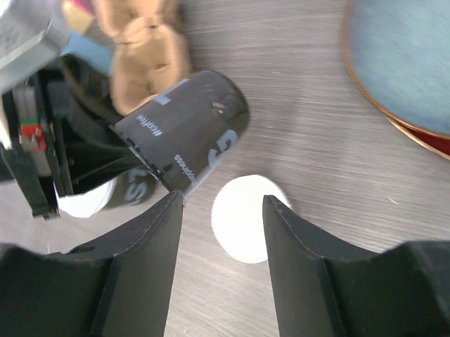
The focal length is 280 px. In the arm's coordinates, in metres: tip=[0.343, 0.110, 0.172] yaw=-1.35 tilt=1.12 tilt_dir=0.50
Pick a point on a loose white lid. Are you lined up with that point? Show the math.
Loose white lid: pixel (242, 218)
Spot straight below the gripper: (298, 209)
Error right in the picture ≈ -0.063 m
Error up in the picture ≈ -0.010 m
Picture right, in the arm's axes = (cos(yaw), sin(yaw)) = (cos(-1.35), sin(-1.35)) = (0.219, -0.976)
Picture up, in the arm's axes = (-sin(yaw), cos(yaw)) = (0.976, 0.219)
Move = error right · picture right + error up · picture up = -0.063 · (0.219, -0.976) + (-0.010) · (0.976, 0.219) = (-0.024, 0.059) m
Goal = tip + move = (0.343, 0.110) + (-0.024, 0.059) = (0.319, 0.169) m
Length of the move = √((-0.024)² + 0.059²) = 0.064 m
Lined up (within 0.02 m)? 0.064 ≥ 0.02, so no
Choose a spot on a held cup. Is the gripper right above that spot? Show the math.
Held cup: pixel (186, 129)
Spot straight below the gripper: (298, 209)
Error right in the picture ≈ -0.037 m
Error up in the picture ≈ 0.050 m
Picture right, in the arm's axes = (cos(yaw), sin(yaw)) = (cos(-1.35), sin(-1.35)) = (0.219, -0.976)
Picture up, in the arm's axes = (-sin(yaw), cos(yaw)) = (0.976, 0.219)
Move = error right · picture right + error up · picture up = -0.037 · (0.219, -0.976) + 0.050 · (0.976, 0.219) = (0.041, 0.047) m
Goal = tip + move = (0.343, 0.110) + (0.041, 0.047) = (0.384, 0.157) m
Length of the move = √(0.041² + 0.047²) = 0.062 m
Lined up (within 0.02 m)? 0.062 ≥ 0.02, so no
